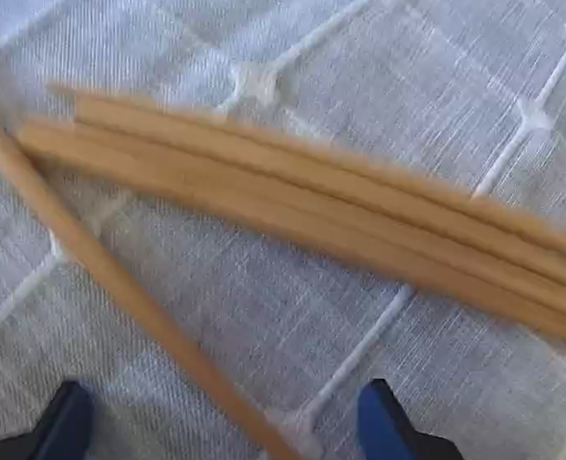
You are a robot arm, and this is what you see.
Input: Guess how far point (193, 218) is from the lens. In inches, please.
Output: It's 5.3 inches away.
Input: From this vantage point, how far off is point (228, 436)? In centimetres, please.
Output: Roughly 11.4 centimetres from the viewpoint.
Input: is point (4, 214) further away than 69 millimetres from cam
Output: Yep.
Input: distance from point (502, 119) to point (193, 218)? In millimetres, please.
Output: Approximately 113 millimetres.
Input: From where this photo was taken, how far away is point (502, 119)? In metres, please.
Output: Depth: 0.167 metres.
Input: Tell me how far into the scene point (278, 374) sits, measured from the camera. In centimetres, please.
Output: The camera is 12.2 centimetres from point (278, 374).
